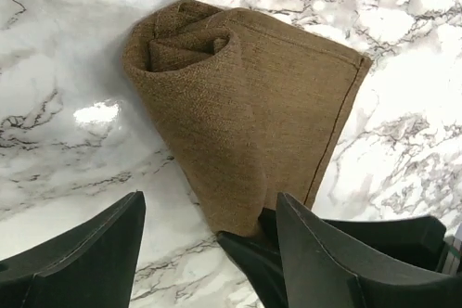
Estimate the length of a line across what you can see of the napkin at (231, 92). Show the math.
Real size ≈ 10.8 cm
Endpoints: (193, 189), (264, 14)
Size in pixels = √((264 − 193)² + (189 − 14)²) = 189 px
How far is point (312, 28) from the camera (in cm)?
23.8
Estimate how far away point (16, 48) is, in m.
0.146
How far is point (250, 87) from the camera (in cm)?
22.6
